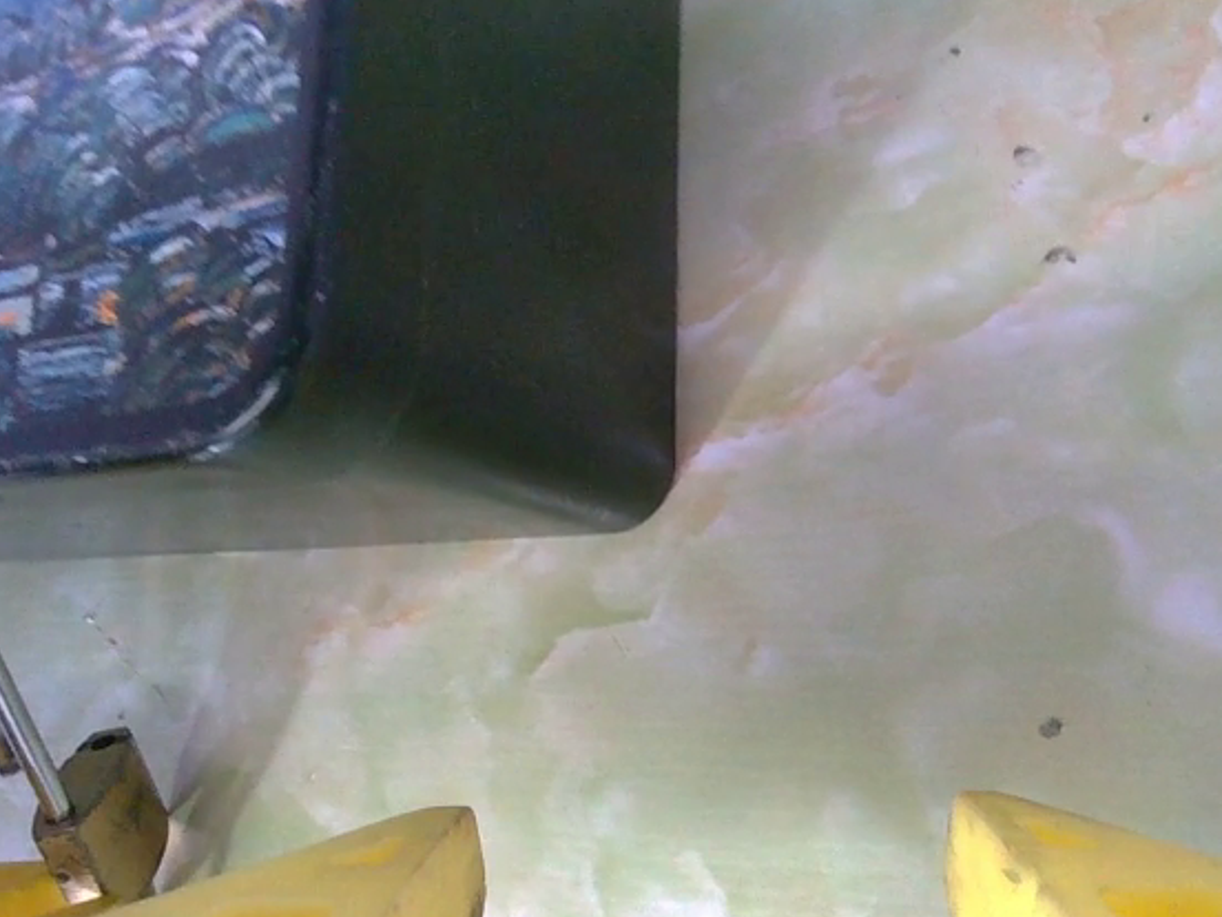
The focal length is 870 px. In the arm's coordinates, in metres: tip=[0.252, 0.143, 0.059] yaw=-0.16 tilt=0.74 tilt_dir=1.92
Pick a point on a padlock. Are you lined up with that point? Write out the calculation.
Padlock: at (105, 802)
Going straight down, the gripper lands at: (836, 786)
Offset right in the image ~ -0.140 m
Offset up in the image ~ -0.005 m
Image right, in the arm's axes = (cos(yaw), sin(yaw)) = (cos(-0.16), sin(-0.16)) = (0.987, -0.159)
Image up, in the arm's axes = (-sin(yaw), cos(yaw)) = (0.159, 0.987)
Move = offset right * image right + offset up * image up = -0.140 * (0.987, -0.159) + (-0.005) * (0.159, 0.987) = (-0.139, 0.017) m
Goal = tip + move = (0.252, 0.143) + (-0.139, 0.017) = (0.113, 0.160) m
Length of the move = sqrt((-0.139)**2 + 0.017**2) = 0.140 m
Lined up (within 0.02 m)? 0.140 >= 0.02, so no
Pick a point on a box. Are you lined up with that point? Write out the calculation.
Box: at (138, 193)
Going straight down, the gripper lands at: (836, 786)
Offset right in the image ~ -0.045 m
Offset up in the image ~ 0.067 m
Image right, in the arm's axes = (cos(yaw), sin(yaw)) = (cos(-0.16), sin(-0.16)) = (0.987, -0.159)
Image up, in the arm's axes = (-sin(yaw), cos(yaw)) = (0.159, 0.987)
Move = offset right * image right + offset up * image up = -0.045 * (0.987, -0.159) + 0.067 * (0.159, 0.987) = (-0.034, 0.073) m
Goal = tip + move = (0.252, 0.143) + (-0.034, 0.073) = (0.218, 0.216) m
Length of the move = sqrt((-0.034)**2 + 0.073**2) = 0.081 m
Lined up (within 0.02 m)? 0.081 >= 0.02, so no
